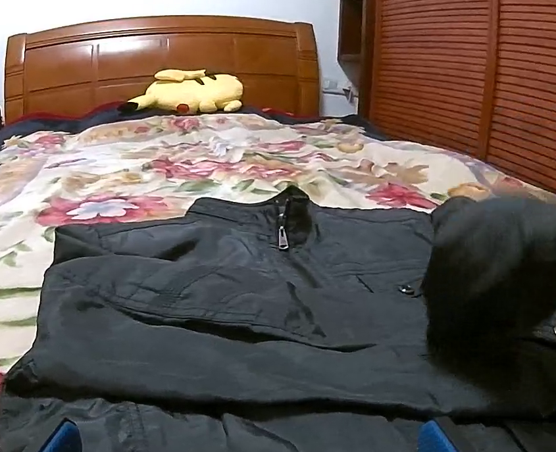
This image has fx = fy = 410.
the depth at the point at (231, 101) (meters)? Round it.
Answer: 1.63 m
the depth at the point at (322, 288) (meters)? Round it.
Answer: 0.36 m
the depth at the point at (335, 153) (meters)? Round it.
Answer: 1.15 m
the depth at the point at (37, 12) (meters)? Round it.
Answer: 1.46 m
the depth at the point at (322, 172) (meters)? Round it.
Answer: 0.90 m
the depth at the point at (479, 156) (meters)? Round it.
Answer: 1.17 m
